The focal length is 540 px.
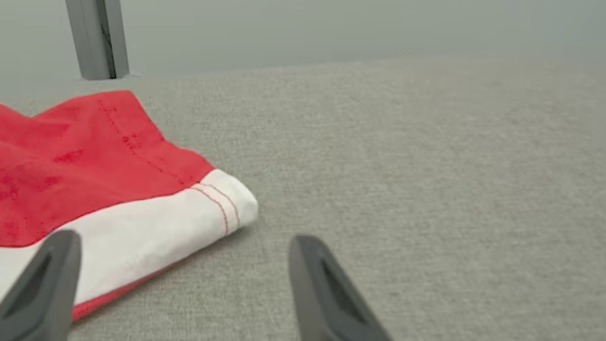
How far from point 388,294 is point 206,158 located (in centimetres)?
12.0

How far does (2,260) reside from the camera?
0.575 feet

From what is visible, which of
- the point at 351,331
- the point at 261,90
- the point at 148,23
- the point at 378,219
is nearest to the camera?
the point at 351,331

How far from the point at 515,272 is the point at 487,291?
18mm

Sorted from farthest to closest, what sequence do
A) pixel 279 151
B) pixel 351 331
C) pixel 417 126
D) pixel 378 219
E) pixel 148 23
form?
pixel 148 23 → pixel 417 126 → pixel 279 151 → pixel 378 219 → pixel 351 331

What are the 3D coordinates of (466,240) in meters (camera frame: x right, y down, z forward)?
(0.065, 0.029, 0.231)

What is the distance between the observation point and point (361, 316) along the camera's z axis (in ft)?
0.28

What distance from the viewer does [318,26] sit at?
2.220ft

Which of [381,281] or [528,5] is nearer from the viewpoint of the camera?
[381,281]

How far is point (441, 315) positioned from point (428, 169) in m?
0.10

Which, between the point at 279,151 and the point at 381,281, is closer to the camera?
the point at 381,281

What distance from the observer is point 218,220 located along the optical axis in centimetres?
20.6

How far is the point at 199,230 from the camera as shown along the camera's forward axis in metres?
0.20

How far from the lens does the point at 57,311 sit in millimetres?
79

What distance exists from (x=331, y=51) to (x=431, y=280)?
1.712 ft

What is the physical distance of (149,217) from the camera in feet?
0.65

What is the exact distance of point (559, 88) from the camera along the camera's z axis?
0.37 metres

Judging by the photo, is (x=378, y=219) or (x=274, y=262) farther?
(x=378, y=219)

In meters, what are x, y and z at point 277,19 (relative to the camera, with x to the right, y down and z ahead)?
(-0.033, -0.182, 0.664)

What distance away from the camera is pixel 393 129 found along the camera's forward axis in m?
0.31

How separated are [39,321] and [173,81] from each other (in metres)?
0.31

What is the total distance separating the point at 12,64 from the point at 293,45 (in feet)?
1.17

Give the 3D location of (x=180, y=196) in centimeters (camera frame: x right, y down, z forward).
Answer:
(-5.0, 1.0, 21.2)
